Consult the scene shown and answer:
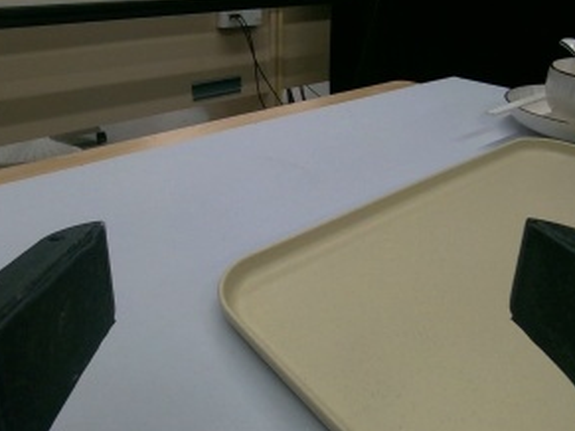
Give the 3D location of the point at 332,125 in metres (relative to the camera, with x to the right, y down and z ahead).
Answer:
(0.052, -0.104, 0.500)

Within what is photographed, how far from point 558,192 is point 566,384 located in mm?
205

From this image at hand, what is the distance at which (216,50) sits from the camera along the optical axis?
147.7 cm

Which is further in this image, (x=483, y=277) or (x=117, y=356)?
(x=483, y=277)

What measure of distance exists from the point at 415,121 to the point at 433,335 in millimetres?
352

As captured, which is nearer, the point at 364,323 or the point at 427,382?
the point at 427,382

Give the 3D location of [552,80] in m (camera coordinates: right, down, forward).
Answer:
(0.262, -0.135, 0.436)

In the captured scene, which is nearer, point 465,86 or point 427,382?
point 427,382

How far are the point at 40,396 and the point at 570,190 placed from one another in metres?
0.40

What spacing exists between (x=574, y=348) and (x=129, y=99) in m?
1.46

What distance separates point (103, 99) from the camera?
131.4cm

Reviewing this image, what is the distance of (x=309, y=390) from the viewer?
17.9cm

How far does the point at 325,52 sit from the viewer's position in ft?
5.77

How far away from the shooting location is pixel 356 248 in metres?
0.28

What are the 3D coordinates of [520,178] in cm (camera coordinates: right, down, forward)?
(19.9, -3.1, 37.6)

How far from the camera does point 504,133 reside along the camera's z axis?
18.85 inches

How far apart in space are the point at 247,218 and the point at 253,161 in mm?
107

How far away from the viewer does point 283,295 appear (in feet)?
0.79

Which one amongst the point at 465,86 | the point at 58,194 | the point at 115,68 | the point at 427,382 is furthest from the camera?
the point at 115,68

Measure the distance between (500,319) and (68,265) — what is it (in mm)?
220

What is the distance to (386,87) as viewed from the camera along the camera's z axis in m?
0.72

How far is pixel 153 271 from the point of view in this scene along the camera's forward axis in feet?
0.85

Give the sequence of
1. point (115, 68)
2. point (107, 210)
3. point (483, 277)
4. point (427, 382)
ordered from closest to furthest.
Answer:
point (427, 382)
point (483, 277)
point (107, 210)
point (115, 68)
